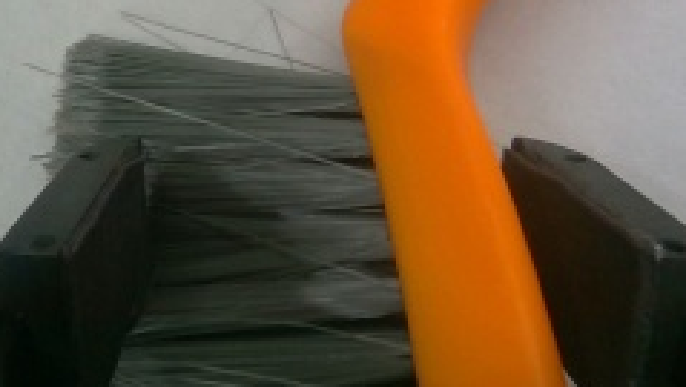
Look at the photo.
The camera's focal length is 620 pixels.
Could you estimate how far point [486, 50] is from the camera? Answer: 12.4 cm
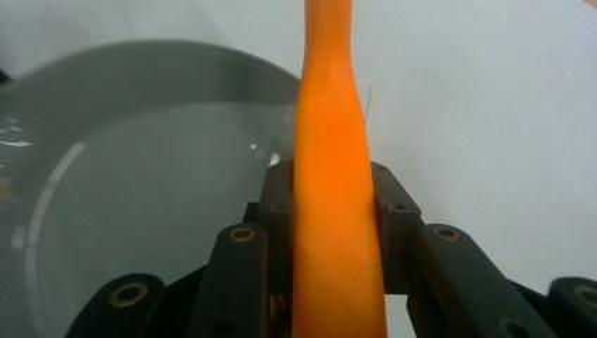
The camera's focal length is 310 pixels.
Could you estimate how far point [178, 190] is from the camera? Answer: 15.6 cm
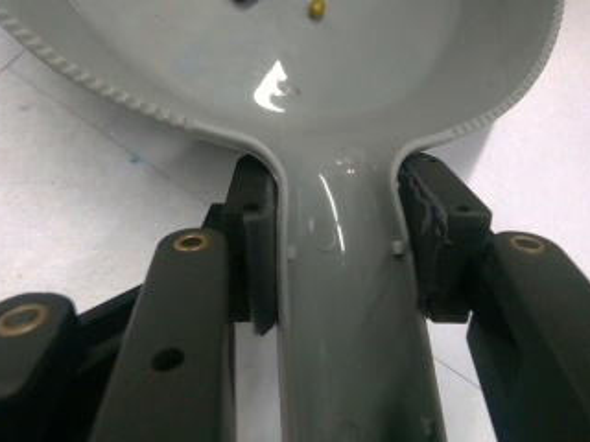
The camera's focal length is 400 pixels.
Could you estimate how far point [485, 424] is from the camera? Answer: 11.5 cm
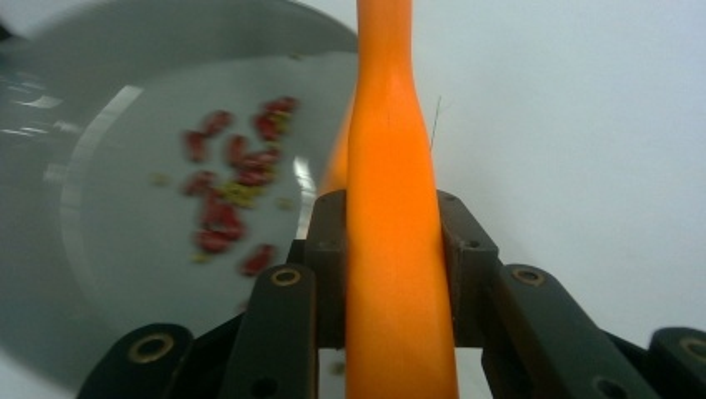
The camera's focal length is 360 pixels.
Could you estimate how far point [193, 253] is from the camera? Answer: 15.1 cm
